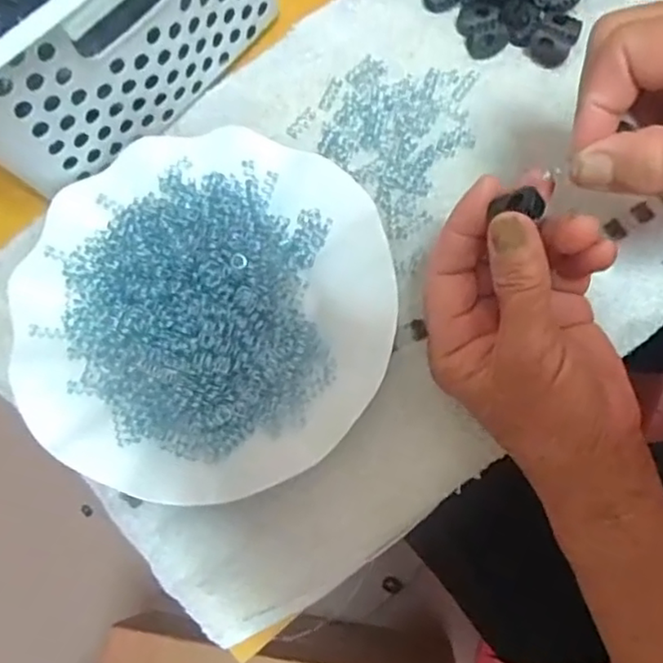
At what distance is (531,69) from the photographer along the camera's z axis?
0.36 m

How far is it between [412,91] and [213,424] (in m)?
0.21

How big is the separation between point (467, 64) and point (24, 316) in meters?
0.27

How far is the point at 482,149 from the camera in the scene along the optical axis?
35.2 centimetres

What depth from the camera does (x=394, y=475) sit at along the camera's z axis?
30.2cm

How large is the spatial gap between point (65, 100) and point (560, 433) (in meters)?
0.26

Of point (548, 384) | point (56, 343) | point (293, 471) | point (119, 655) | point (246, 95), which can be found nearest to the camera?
point (548, 384)

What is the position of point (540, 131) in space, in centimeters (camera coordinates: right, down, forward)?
(11.5, -11.0, 35.3)

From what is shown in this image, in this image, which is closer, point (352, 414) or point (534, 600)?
point (352, 414)

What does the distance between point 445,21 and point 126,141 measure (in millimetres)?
189

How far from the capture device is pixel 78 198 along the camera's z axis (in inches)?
13.48

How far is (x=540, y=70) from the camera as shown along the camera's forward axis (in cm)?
36.1

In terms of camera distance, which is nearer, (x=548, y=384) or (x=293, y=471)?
(x=548, y=384)

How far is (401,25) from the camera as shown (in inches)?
14.70

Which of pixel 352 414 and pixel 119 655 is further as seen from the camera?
pixel 119 655

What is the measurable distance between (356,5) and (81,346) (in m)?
0.24

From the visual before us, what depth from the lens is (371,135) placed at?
356 mm

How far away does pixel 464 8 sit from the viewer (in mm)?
367

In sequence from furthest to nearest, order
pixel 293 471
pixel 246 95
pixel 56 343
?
pixel 246 95 > pixel 56 343 > pixel 293 471

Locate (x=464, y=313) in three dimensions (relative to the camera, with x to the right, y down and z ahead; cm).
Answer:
(5.9, -0.8, 28.1)

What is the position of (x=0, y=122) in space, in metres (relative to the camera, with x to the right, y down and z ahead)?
(-0.140, -0.088, 0.292)

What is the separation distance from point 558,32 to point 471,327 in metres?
0.19

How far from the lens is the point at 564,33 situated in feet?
1.17
